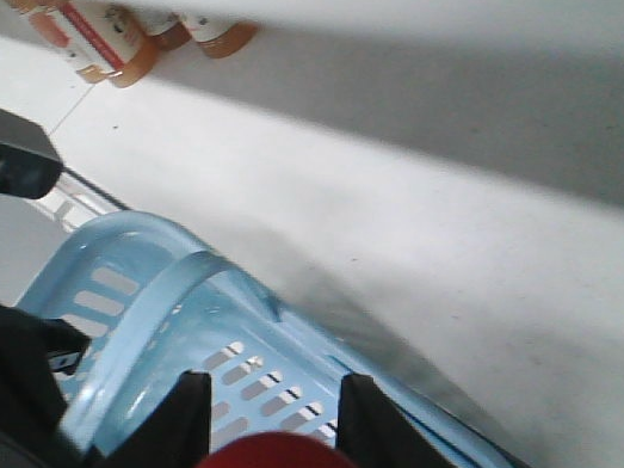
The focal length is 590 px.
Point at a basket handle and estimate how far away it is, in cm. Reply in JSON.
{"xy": [187, 272], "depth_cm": 19.0}
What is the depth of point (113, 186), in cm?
53.7
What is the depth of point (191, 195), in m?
0.484
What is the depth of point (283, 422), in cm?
32.9
